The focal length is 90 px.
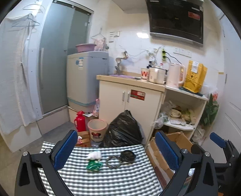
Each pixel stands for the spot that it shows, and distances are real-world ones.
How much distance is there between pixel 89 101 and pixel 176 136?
101.0 centimetres

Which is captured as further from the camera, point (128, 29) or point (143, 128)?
point (128, 29)

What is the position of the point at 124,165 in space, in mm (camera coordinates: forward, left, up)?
(356, -24, -307)

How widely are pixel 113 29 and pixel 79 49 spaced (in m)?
0.63

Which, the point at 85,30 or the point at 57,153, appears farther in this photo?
the point at 85,30

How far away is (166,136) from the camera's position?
0.292 ft

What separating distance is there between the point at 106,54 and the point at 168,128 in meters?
1.33

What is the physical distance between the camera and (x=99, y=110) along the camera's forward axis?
3.872ft

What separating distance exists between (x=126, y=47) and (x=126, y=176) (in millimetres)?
1407

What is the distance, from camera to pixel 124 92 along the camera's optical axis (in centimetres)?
95.6

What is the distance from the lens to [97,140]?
105.4 centimetres

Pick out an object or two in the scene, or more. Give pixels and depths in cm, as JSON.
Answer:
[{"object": "flat black round case", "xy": [127, 155], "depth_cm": 37.0}, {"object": "small white wad", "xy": [94, 155], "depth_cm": 35.3}, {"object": "crumpled green packet", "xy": [93, 165], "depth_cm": 31.3}]

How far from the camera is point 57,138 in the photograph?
0.99 m

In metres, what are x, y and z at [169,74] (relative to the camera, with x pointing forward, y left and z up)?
(0.838, -0.484, 0.238)

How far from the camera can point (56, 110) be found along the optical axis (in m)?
1.18

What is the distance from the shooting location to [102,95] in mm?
1092

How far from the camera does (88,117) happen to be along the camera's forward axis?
3.813 ft
